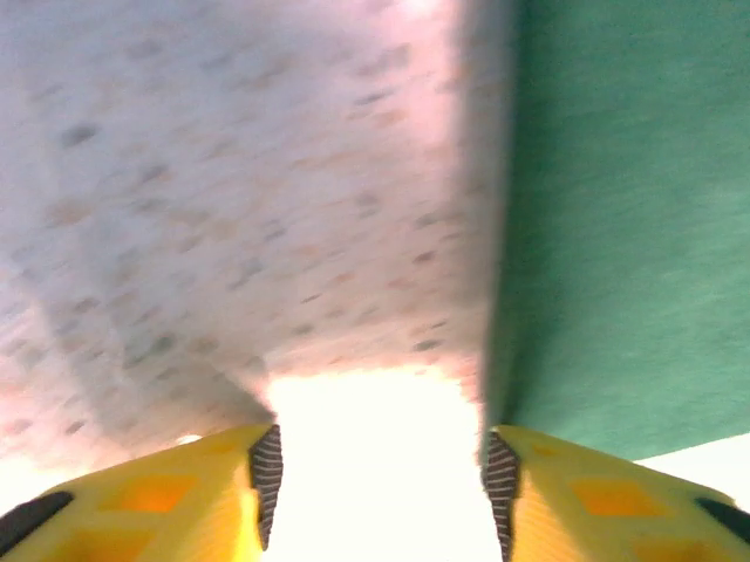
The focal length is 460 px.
Left or right: which way must the jaws travel to line up with the green cloth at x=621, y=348?
Right
Distance the end effector must still advance to come level with the green cloth?
About 1.3 cm
